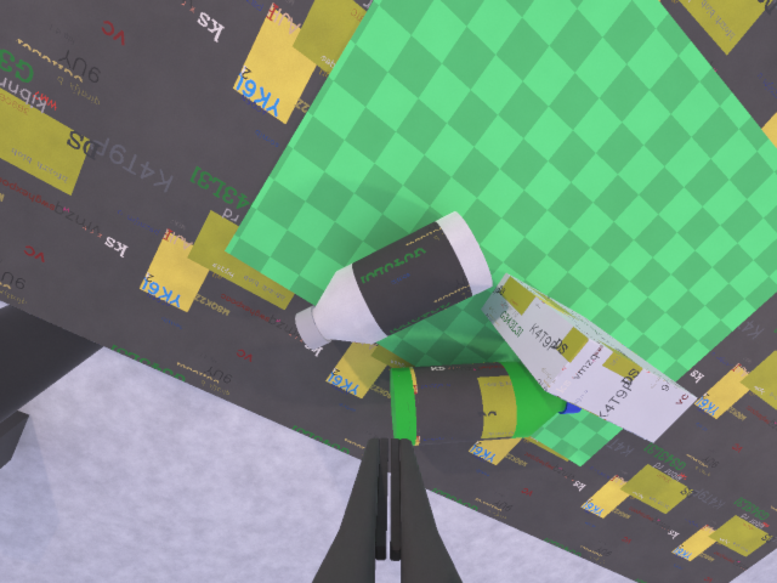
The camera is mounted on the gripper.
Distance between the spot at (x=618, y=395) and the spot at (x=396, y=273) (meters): 0.146
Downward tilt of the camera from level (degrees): 69
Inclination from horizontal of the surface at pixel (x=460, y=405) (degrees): 35
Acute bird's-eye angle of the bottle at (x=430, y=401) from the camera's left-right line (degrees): 1
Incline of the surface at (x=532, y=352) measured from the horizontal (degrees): 90
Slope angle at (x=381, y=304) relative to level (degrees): 9
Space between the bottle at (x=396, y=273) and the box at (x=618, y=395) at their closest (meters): 0.023
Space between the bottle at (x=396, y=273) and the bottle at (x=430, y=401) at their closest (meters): 0.036
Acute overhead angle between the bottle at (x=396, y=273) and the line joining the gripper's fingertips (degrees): 27
